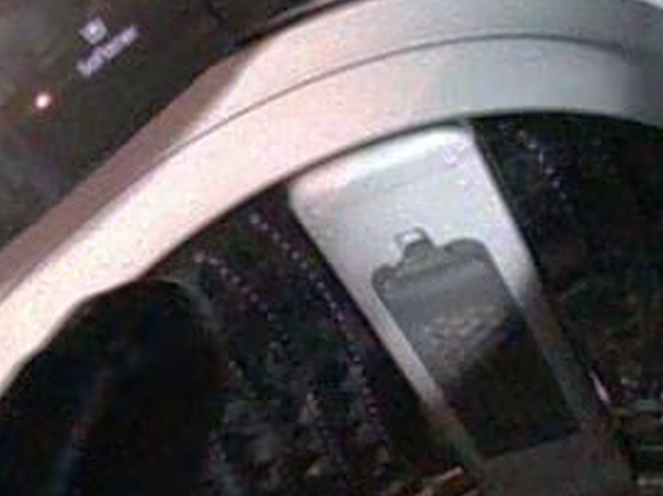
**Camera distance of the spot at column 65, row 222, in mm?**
Maybe 437 mm.

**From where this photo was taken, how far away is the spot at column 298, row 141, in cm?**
It's 47.9 cm away.

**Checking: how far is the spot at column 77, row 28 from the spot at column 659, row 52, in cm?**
Roughly 22.4 cm in a straight line.

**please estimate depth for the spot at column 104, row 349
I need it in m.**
Somewhere near 0.084 m.

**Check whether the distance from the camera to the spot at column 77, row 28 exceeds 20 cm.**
yes

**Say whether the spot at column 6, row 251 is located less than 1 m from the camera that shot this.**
yes

